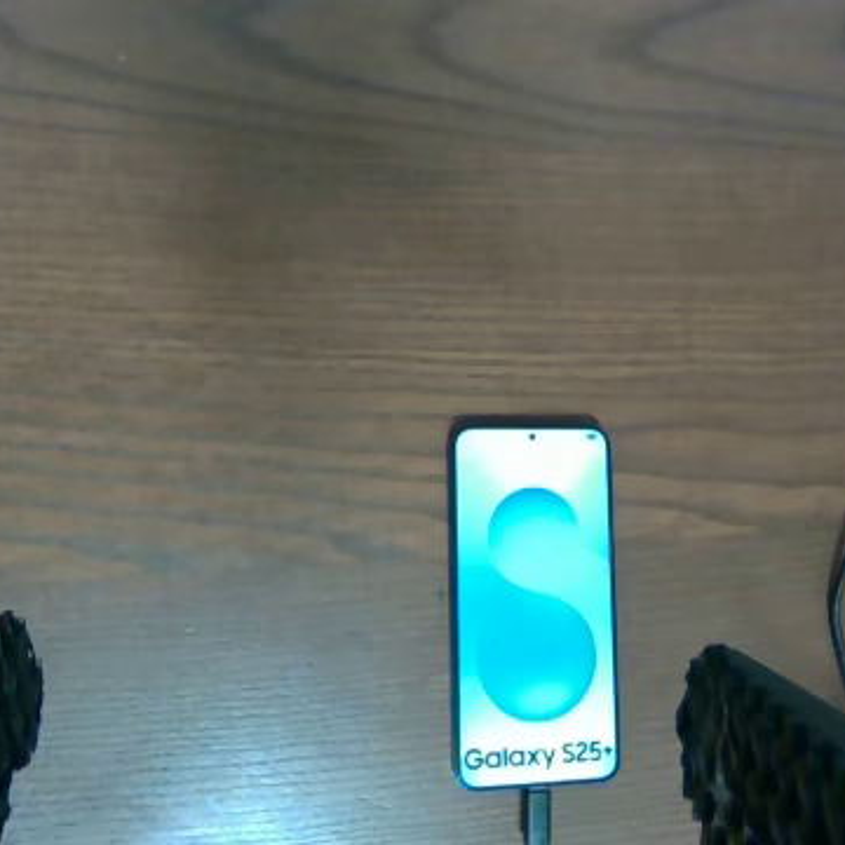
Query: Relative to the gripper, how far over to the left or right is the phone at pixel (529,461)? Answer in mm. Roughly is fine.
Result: right by 76 mm
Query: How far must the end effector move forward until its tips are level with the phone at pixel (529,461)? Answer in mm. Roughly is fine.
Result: 230 mm
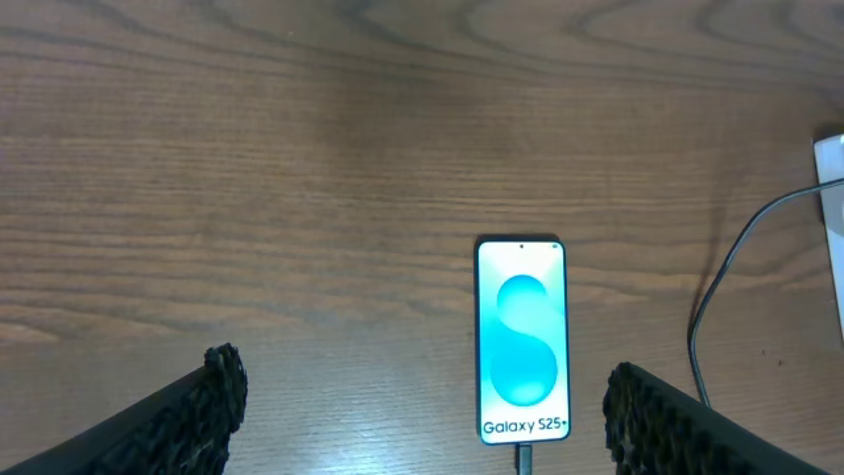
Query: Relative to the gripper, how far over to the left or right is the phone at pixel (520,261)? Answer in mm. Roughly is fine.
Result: right by 76 mm
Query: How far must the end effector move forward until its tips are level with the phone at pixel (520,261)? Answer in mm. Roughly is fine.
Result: 229 mm
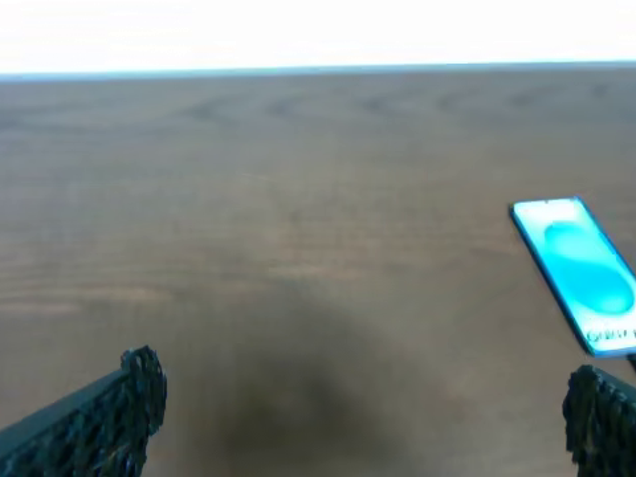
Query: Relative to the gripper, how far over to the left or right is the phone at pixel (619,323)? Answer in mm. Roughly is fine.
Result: right by 194 mm
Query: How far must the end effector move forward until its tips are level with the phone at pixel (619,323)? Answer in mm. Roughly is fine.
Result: 193 mm
